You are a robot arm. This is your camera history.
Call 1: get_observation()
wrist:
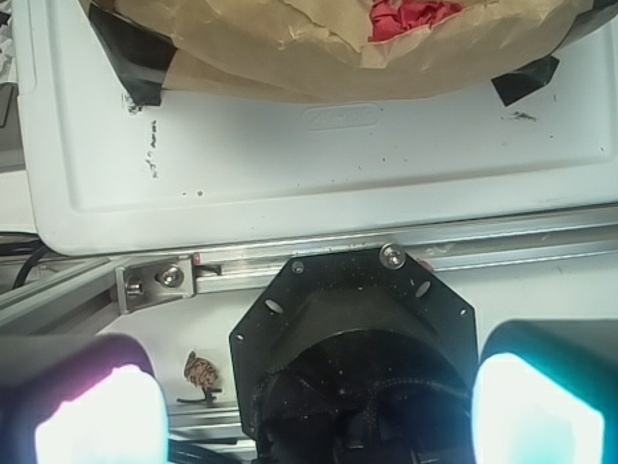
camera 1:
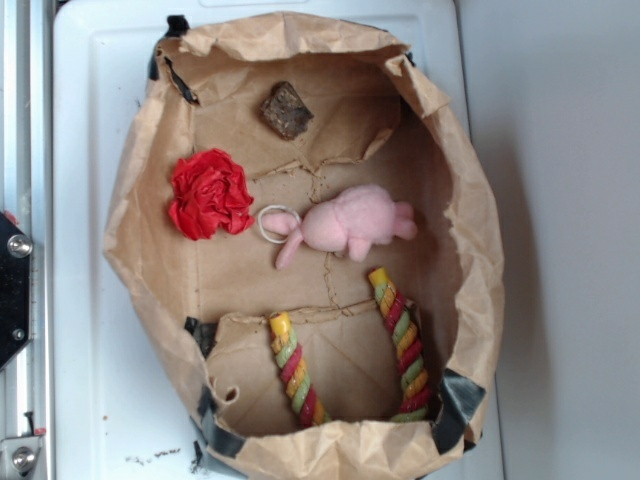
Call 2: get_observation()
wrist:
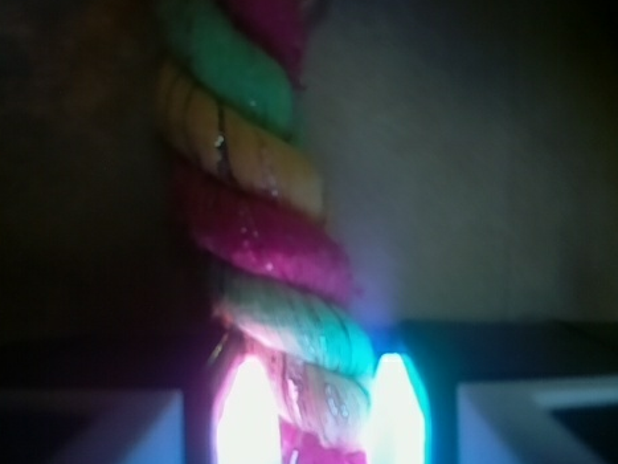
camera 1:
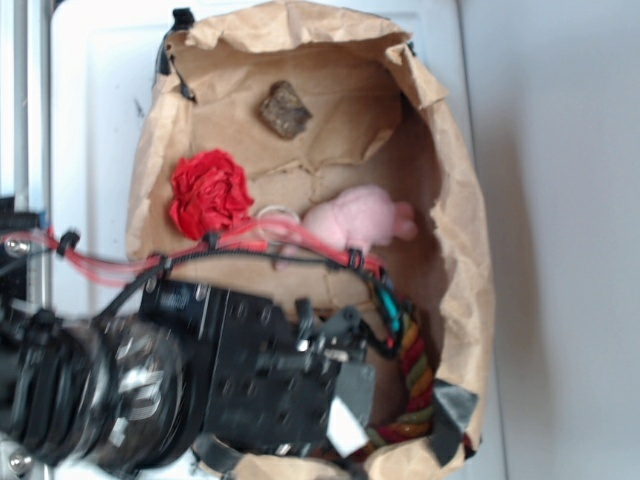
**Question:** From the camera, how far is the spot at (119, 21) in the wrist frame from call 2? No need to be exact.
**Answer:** 68 mm

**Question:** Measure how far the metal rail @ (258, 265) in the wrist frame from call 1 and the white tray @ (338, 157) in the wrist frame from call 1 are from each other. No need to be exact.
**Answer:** 84 mm

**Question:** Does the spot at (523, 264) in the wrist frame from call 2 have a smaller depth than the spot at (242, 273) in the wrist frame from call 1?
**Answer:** yes

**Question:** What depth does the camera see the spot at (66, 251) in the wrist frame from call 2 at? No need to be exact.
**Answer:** 66 mm

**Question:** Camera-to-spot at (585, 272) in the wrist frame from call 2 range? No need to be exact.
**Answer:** 74 mm

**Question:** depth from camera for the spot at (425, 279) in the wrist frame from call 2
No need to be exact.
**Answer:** 71 mm

